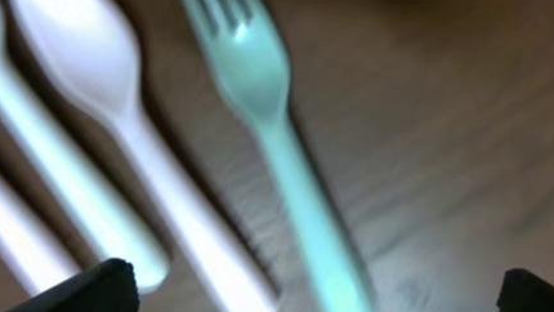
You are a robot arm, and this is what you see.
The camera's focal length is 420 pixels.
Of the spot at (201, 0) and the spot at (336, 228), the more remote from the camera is the spot at (336, 228).
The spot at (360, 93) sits 15.0 centimetres from the camera.
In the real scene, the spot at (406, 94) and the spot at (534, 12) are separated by 5.1 centimetres, point to point.
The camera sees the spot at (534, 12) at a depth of 13.4 centimetres.
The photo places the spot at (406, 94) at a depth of 14.9 centimetres.
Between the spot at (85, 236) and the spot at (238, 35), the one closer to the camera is the spot at (238, 35).
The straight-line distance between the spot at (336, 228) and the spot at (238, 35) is 8.4 centimetres.
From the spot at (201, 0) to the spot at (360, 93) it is 6.5 centimetres.
